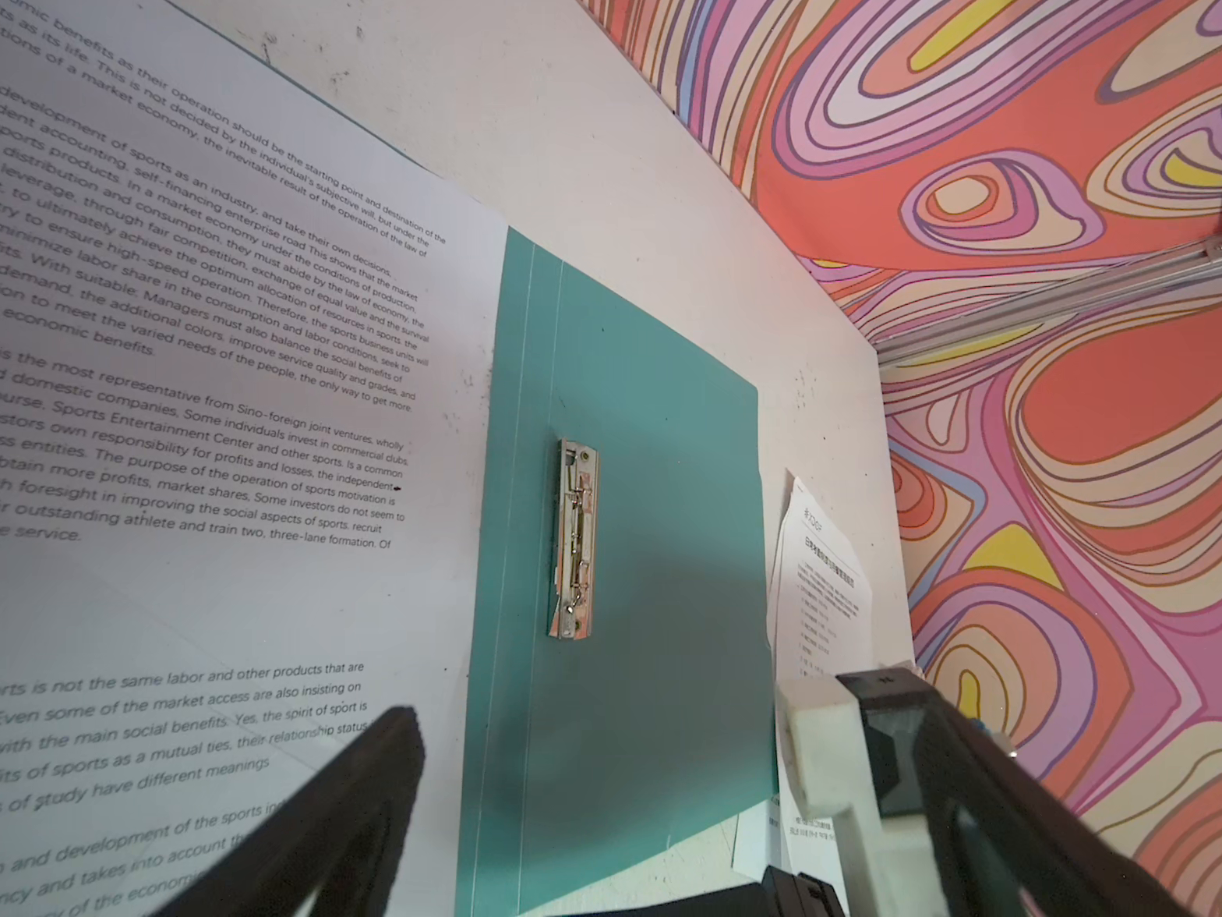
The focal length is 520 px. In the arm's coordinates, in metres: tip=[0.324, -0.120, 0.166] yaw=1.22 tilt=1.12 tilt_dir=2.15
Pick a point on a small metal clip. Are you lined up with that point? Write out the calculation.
Small metal clip: at (580, 460)
Spot straight below the gripper: (317, 696)
Offset right in the image ≈ 0.112 m
Offset up in the image ≈ 0.106 m
Image right, in the arm's axes = (cos(yaw), sin(yaw)) = (cos(1.22), sin(1.22)) = (0.344, 0.939)
Image up, in the arm's axes = (-sin(yaw), cos(yaw)) = (-0.939, 0.344)
Move = offset right × image right + offset up × image up = 0.112 × (0.344, 0.939) + 0.106 × (-0.939, 0.344) = (-0.061, 0.142) m
New position = tip + move = (0.324, -0.120) + (-0.061, 0.142) = (0.263, 0.022) m
Distance to move = √((-0.061)² + 0.142²) = 0.155 m
Lined up (within 0.02 m)? 0.155 ≥ 0.02, so no
